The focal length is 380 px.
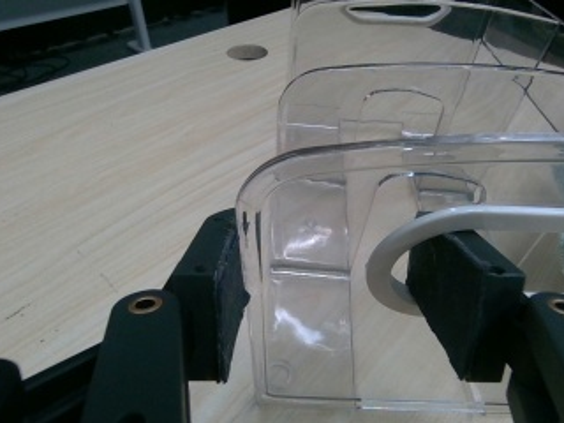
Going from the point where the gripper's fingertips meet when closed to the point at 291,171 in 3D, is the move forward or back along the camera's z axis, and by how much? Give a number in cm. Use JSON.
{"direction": "back", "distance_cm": 3.7}

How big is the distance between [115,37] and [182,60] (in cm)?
205.1

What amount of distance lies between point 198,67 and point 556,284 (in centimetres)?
41.5

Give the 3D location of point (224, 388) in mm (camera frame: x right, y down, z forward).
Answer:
(-27, 85, 183)

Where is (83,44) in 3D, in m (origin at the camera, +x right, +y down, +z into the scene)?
(-1.060, -0.891, 2.075)

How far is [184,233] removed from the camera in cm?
25.3

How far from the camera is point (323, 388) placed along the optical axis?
6.45 inches

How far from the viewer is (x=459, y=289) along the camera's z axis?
0.075 meters

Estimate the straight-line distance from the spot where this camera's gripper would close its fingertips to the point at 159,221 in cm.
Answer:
17.8

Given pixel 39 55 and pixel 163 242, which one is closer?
pixel 163 242

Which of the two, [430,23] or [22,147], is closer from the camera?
[430,23]

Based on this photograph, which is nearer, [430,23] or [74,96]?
[430,23]

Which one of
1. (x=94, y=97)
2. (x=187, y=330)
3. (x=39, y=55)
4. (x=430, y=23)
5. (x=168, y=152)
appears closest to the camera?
(x=187, y=330)

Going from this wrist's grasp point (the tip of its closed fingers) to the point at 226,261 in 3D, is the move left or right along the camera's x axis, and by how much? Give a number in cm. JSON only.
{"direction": "left", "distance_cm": 2.5}

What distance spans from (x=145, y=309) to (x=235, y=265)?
0.023 m

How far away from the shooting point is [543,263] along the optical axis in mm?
90

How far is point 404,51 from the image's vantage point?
0.936 ft

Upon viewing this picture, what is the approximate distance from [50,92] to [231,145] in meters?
0.208

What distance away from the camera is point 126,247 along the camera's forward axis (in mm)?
245

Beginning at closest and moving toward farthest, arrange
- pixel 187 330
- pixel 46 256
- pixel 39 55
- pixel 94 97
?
pixel 187 330 < pixel 46 256 < pixel 94 97 < pixel 39 55

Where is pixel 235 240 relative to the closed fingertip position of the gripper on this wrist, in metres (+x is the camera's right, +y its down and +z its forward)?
(-0.024, -0.001, -0.028)

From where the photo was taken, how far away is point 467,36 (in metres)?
0.268

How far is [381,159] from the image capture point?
0.073m

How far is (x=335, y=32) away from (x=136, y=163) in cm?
18.7

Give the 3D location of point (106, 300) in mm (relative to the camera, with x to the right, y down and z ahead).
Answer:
(-98, 50, 217)

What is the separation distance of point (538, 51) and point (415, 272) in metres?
0.233

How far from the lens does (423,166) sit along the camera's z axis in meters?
0.074
